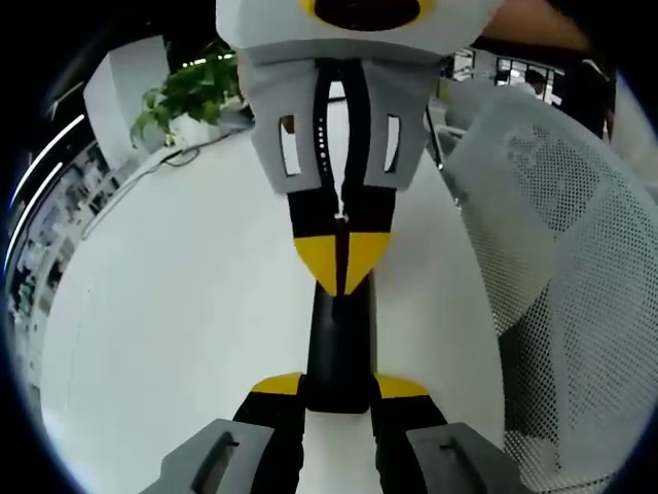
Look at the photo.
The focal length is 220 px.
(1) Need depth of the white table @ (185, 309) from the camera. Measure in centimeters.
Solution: The depth of the white table @ (185, 309) is 16.7 centimeters.
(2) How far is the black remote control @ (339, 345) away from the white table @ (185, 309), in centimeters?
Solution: A string stretched from the black remote control @ (339, 345) to the white table @ (185, 309) would measure 15.2 centimeters.
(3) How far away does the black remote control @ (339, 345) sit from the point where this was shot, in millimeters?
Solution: The z-distance from the camera to the black remote control @ (339, 345) is 131 millimeters.
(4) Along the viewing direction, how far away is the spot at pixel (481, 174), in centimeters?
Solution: From the lens, the spot at pixel (481, 174) is about 19.3 centimeters away.
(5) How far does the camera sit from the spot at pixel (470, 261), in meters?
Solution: The spot at pixel (470, 261) has a depth from the camera of 0.167 meters.
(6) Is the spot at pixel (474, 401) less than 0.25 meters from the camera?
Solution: Yes.
